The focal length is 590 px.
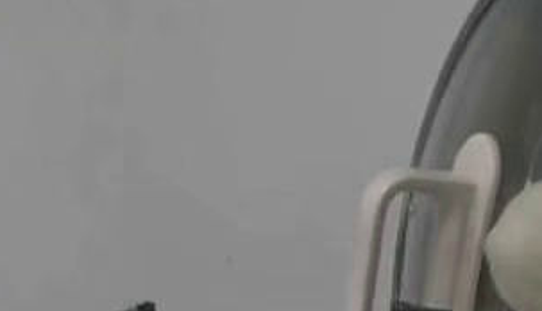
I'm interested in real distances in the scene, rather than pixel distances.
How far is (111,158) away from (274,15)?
0.688 ft

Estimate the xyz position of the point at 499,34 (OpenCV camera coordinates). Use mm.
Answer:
(120, -63, 316)

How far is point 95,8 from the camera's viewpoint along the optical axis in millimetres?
560

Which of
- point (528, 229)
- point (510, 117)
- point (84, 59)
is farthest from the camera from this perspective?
point (84, 59)

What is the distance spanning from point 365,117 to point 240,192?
14.3cm

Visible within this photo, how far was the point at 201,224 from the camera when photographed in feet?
1.889

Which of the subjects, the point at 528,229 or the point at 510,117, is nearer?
the point at 528,229

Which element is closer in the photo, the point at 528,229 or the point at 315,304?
the point at 528,229

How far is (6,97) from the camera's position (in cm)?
55.6

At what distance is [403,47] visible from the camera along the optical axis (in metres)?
0.580

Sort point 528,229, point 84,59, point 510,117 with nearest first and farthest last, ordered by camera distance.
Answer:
point 528,229 → point 510,117 → point 84,59

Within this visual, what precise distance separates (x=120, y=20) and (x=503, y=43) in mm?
369

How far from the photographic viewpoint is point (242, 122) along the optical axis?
0.575 metres

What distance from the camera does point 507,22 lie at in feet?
1.016

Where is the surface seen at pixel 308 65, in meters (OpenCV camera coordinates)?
(0.035, -0.087, 0.577)

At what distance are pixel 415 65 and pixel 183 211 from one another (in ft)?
0.880

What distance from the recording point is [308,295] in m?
0.586

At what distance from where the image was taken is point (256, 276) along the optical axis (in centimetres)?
58.2

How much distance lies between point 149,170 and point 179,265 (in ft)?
0.322

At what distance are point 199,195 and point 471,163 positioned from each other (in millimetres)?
308

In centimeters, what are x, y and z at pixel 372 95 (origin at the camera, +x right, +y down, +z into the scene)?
(9.8, -5.8, 58.1)

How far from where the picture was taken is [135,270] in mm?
573
